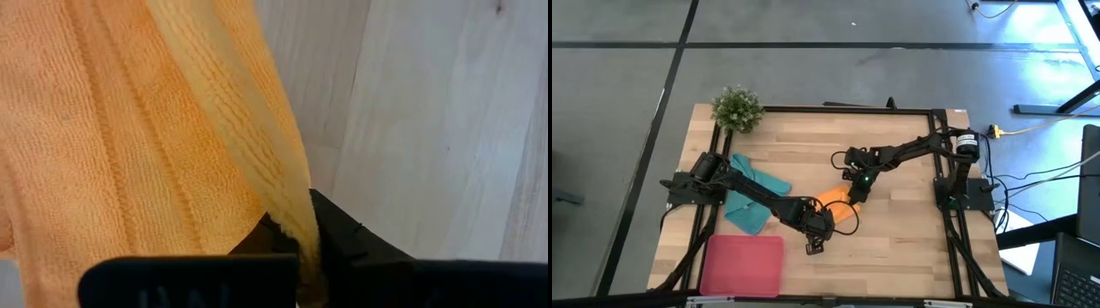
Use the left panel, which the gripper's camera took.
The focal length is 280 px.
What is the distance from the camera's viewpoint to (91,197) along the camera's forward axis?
0.124 metres

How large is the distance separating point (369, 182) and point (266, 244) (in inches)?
3.82

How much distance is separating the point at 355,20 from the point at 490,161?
0.356 feet

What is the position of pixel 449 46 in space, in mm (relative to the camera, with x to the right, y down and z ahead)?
(93, -59, 146)

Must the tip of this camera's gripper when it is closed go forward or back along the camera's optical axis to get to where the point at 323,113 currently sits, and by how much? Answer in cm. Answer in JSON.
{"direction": "forward", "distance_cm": 3.1}

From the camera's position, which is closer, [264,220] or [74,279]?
[264,220]

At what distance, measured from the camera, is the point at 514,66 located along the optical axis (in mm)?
152

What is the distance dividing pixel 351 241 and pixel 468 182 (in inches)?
4.93

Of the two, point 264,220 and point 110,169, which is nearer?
point 264,220

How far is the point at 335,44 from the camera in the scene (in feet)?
0.457

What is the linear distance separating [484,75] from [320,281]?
0.485ft

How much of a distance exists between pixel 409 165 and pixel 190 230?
0.381ft

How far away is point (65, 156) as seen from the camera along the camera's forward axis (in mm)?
123

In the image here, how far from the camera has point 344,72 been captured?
0.462ft

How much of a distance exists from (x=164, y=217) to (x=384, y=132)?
0.381 feet

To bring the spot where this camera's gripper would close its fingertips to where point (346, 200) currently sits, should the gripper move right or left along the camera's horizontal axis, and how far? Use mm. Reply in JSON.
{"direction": "right", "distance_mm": 26}

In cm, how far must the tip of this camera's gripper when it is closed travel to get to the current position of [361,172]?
5.0

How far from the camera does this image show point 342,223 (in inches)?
2.92

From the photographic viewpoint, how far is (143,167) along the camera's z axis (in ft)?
0.412

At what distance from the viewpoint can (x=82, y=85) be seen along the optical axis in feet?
0.409

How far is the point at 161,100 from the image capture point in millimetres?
125

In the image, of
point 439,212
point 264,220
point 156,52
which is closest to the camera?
point 264,220

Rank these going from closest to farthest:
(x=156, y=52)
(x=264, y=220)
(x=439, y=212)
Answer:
(x=264, y=220) < (x=156, y=52) < (x=439, y=212)

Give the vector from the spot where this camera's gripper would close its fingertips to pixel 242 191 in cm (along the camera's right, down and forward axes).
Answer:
(-2.5, -0.4, 1.2)

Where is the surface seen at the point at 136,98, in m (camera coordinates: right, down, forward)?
(-0.064, -0.026, 0.126)

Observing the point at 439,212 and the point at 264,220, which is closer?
the point at 264,220

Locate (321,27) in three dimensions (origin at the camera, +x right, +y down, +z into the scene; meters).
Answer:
(0.022, -0.064, 0.138)
